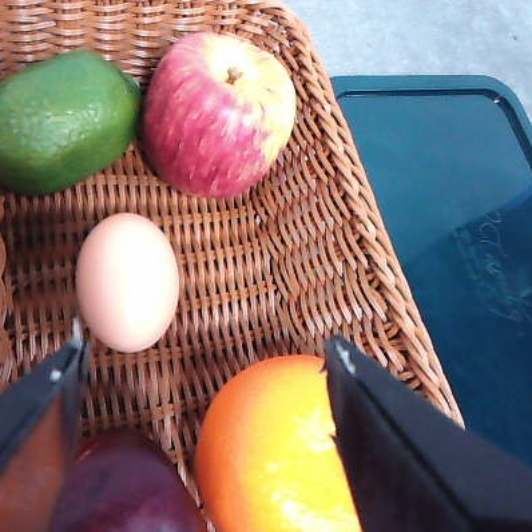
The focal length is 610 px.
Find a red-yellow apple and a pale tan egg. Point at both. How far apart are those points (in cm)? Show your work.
Red-yellow apple: pixel (218, 112), depth: about 25.9 cm
Pale tan egg: pixel (126, 281), depth: about 24.3 cm
Difference across the image: about 7.9 cm
Depth difference = 25.9 - 24.3 = 1.6 cm
Straight-line distance = sqrt(difference across the image^2 + depth difference^2) = sqrt(7.9^2 + 1.6^2) = 8.1 cm
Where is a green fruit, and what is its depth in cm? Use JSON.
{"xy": [55, 122], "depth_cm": 25.1}
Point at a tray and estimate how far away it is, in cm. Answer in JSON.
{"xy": [463, 238], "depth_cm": 36.8}
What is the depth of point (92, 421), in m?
0.252
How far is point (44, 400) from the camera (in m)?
0.099
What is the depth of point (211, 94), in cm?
26.0
